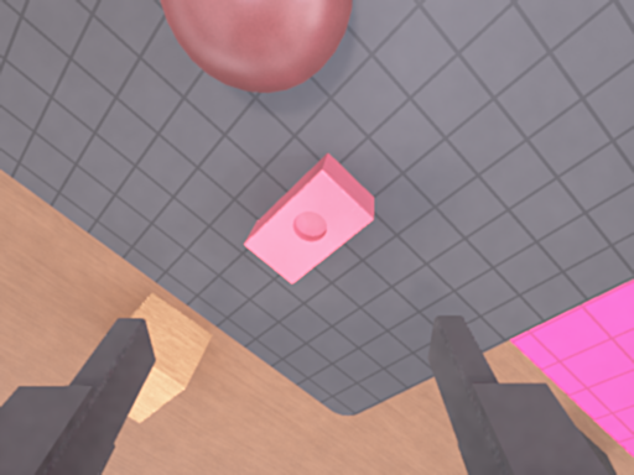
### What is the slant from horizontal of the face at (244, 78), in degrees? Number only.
51

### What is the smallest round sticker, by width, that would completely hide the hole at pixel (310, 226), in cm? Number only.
1.7

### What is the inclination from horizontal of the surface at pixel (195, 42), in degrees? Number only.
40

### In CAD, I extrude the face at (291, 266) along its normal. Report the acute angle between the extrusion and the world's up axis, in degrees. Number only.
0

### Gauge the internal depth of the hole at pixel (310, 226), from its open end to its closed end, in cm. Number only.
0.6

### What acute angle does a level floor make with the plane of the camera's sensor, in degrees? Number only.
32

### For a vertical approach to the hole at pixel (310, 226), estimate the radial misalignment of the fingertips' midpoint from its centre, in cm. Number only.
1.2

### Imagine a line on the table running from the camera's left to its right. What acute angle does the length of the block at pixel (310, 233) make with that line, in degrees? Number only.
47

